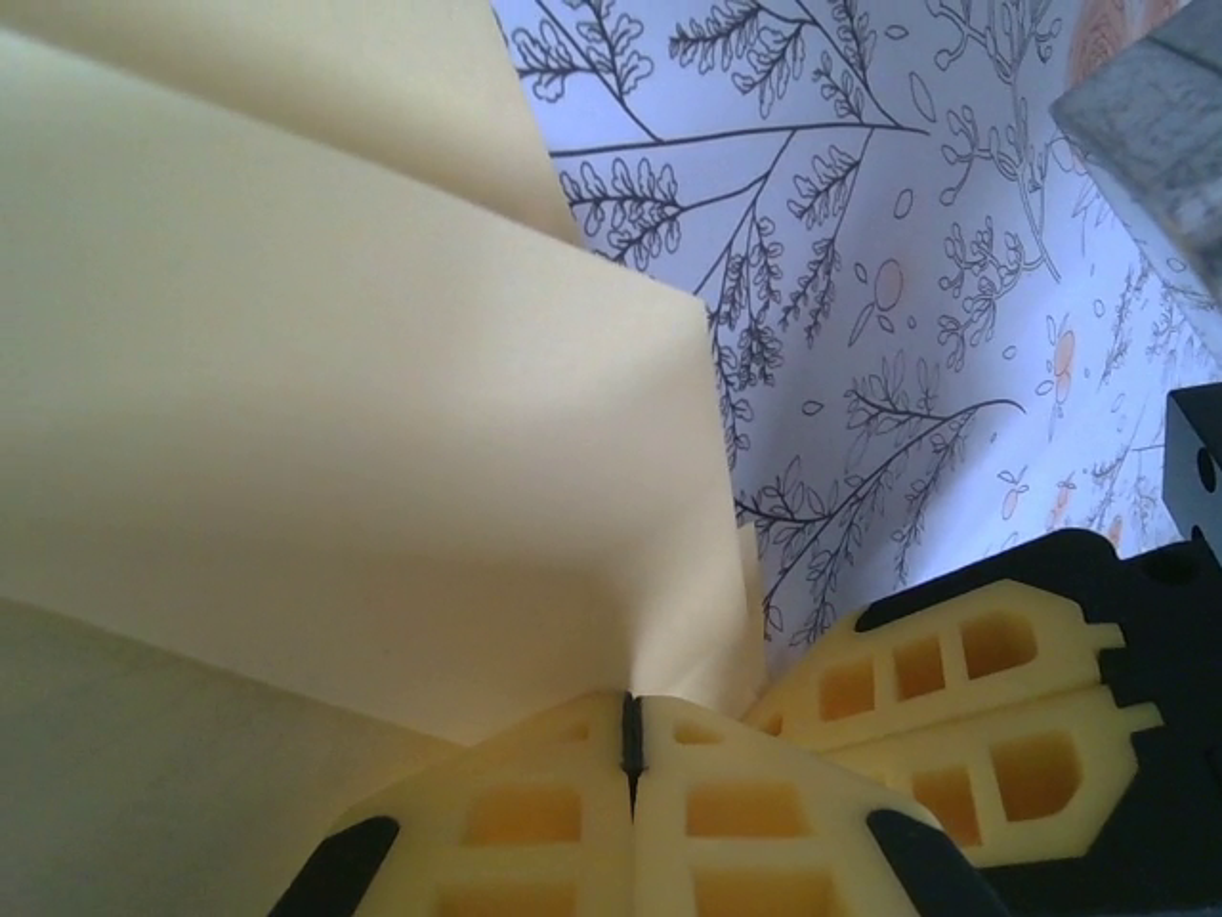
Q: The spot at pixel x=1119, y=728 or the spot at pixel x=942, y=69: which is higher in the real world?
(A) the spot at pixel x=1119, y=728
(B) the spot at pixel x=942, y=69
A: A
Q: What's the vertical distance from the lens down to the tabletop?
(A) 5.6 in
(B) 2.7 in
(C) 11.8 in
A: B
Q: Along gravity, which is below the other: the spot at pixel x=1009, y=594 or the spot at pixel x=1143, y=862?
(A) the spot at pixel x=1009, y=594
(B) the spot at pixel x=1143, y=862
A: A
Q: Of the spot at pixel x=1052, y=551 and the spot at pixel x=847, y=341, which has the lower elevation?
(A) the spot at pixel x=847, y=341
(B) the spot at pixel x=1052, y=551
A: A
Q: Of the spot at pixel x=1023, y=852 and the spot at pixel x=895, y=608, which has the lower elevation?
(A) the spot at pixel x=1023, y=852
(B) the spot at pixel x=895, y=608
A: B
